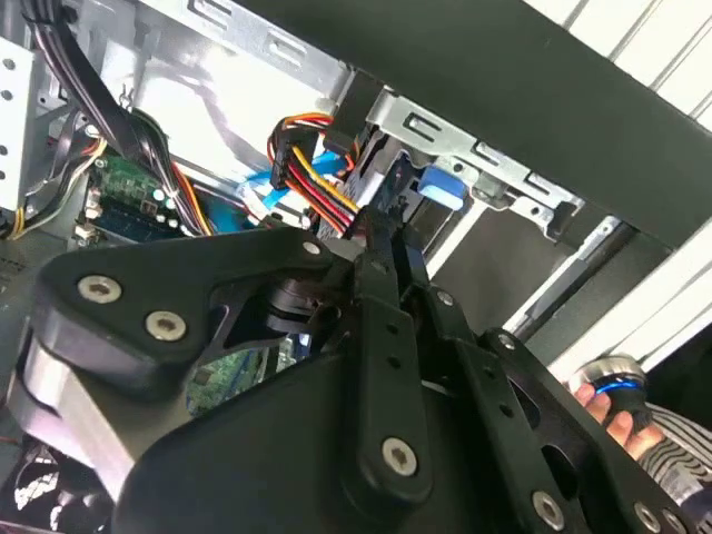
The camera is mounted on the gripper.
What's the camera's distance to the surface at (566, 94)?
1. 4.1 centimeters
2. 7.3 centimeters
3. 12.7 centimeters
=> 3
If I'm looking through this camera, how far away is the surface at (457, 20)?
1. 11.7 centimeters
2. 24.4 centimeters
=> 1
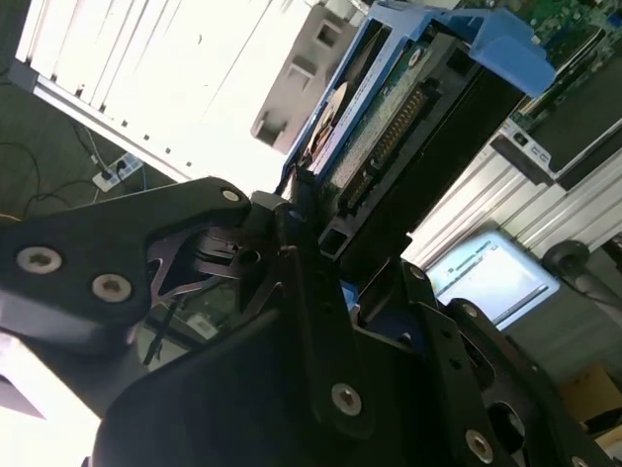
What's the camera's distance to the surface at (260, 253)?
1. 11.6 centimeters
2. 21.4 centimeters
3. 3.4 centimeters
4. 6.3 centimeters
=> 1
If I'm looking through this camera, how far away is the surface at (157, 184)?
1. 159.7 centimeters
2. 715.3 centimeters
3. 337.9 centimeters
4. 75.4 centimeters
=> 1
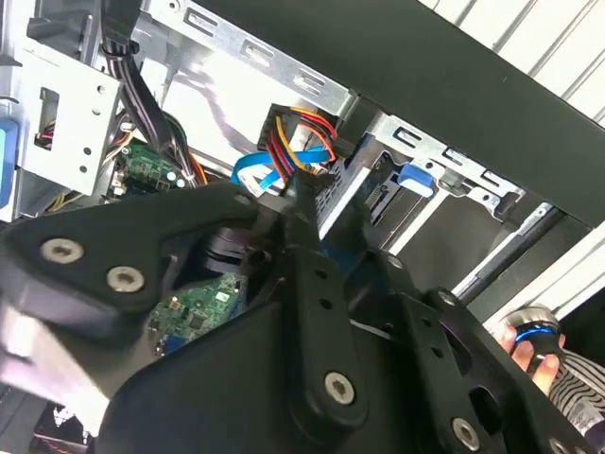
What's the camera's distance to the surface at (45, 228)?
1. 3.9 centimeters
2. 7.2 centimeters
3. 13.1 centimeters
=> 2
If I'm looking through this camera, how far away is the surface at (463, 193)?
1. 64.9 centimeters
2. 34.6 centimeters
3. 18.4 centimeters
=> 3
